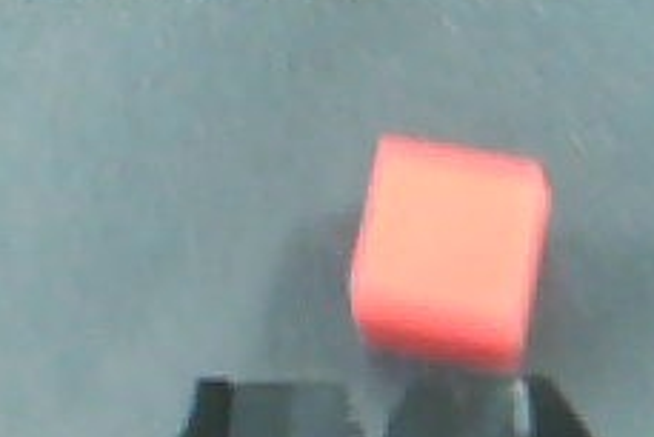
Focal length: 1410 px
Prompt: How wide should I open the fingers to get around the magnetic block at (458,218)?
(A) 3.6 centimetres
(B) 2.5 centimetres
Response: (A)

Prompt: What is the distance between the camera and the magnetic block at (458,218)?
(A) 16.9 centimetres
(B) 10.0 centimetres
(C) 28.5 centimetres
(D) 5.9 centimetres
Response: (C)

